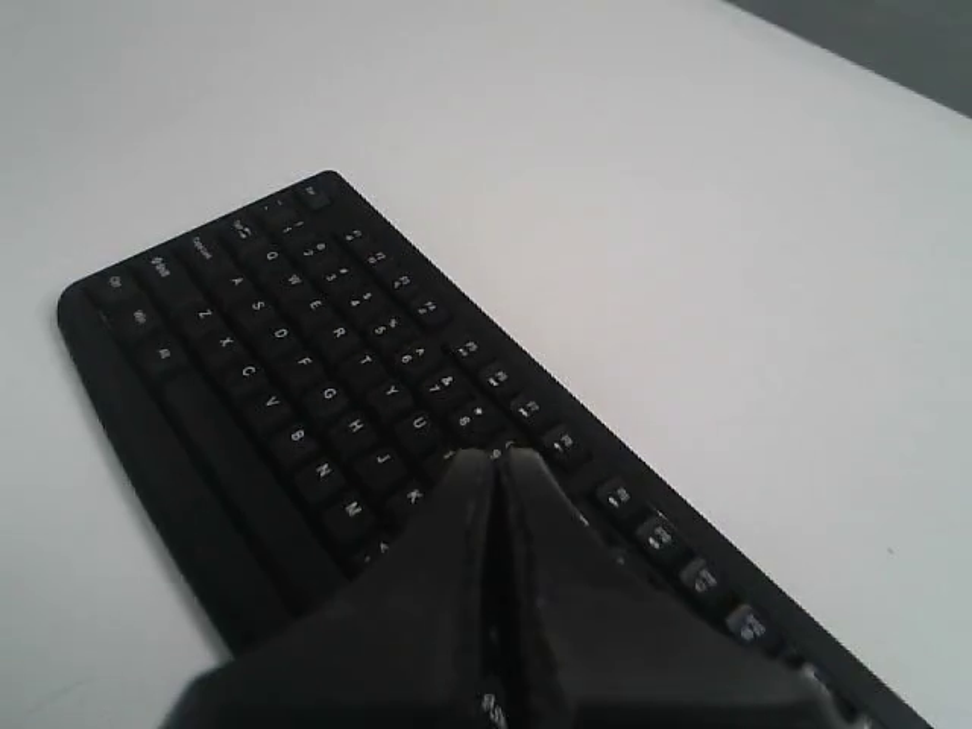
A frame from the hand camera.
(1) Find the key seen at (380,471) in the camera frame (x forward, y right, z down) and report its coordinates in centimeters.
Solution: (26.4, -3.7, 4.9)
